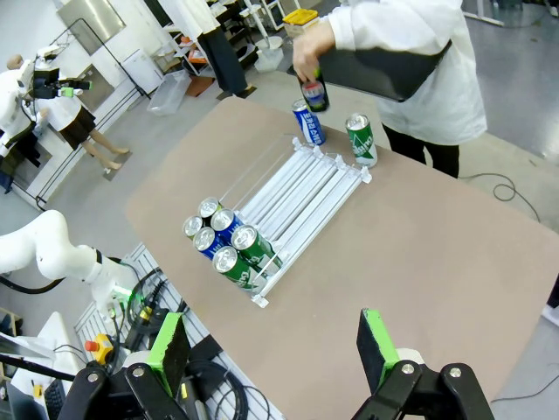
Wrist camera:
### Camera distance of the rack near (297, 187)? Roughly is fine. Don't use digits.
Eight hundred nine millimetres.

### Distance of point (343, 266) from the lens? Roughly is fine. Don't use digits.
Six hundred forty-nine millimetres.

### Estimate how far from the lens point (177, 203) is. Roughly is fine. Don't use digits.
One thousand sixty-three millimetres.

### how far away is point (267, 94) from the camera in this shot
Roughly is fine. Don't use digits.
Two thousand seven hundred seven millimetres.

